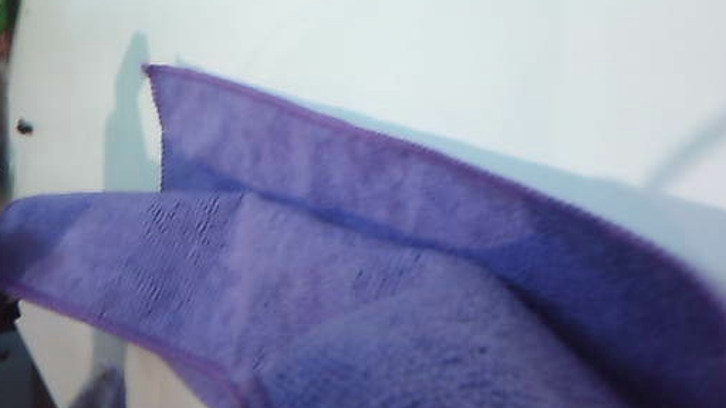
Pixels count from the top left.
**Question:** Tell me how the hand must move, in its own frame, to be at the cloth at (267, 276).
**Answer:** left by 0.005 meters, down by 0.069 meters, forward by 0.087 meters

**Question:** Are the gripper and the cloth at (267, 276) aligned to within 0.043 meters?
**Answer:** no

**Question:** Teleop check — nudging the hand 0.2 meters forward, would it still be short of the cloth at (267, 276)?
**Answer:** no

